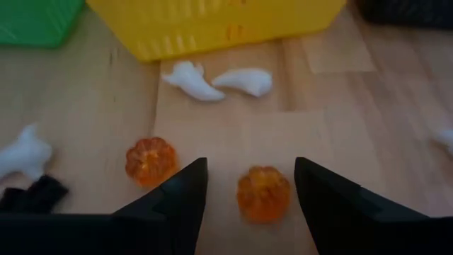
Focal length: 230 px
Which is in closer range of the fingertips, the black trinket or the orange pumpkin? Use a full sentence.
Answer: Given the black trinket and the orange pumpkin, the closer one to the gripper is the orange pumpkin.
